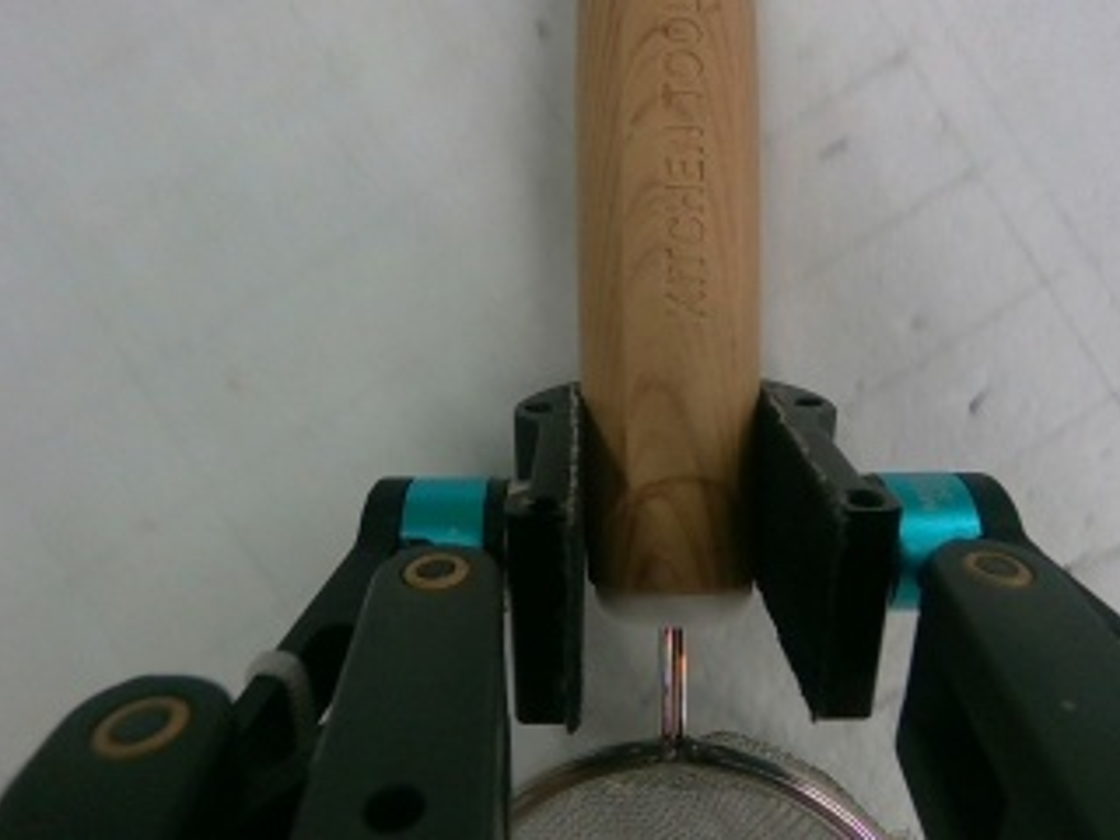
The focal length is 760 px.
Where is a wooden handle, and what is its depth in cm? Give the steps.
Location: (666, 61)
Edges: (582, 297), (757, 297)
Size in pixels = 757 - 582 = 175 px
Physical size ≈ 2.0 cm
Depth = focal length * physical size / size in pixels = 760 * 2.0 / 175 = 8.7 cm
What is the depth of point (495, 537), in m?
0.077
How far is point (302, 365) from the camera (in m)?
0.110
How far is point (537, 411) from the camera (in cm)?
9.0
